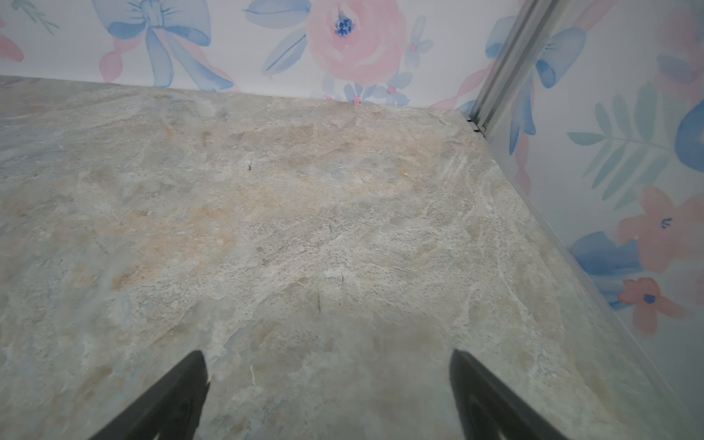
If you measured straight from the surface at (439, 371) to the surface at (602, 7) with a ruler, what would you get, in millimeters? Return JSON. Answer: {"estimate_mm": 366}
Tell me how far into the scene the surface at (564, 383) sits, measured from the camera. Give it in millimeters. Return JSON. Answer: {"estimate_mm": 187}
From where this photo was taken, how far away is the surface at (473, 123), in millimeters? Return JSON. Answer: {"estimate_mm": 443}
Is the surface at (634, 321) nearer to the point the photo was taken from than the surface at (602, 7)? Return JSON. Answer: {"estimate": true}
